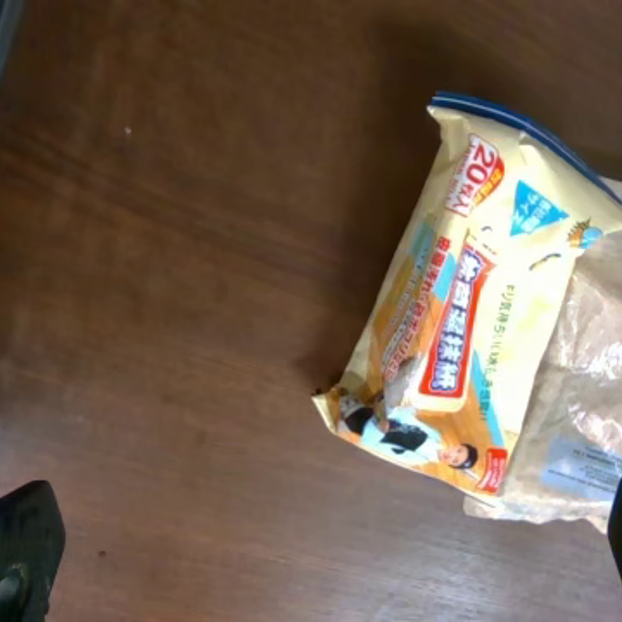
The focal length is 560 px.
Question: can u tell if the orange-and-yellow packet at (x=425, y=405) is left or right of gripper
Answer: Right.

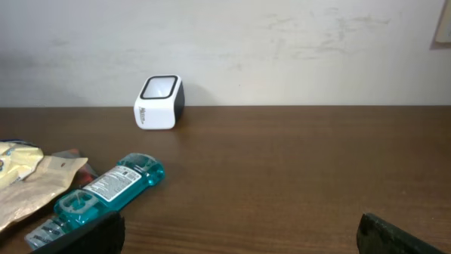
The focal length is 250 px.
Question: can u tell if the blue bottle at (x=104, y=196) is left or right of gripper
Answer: Left.

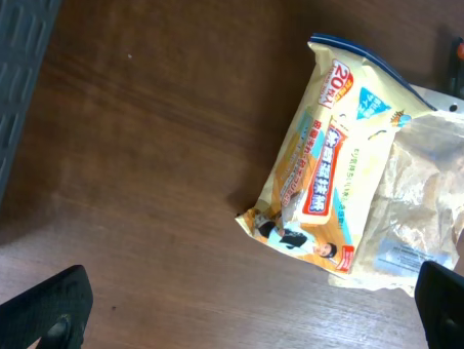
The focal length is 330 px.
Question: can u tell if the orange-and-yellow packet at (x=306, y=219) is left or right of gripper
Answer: Right.

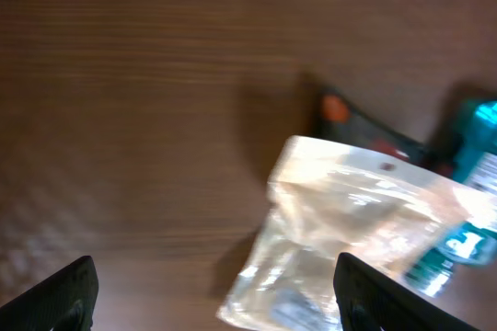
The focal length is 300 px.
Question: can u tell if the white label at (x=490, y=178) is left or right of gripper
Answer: Right.

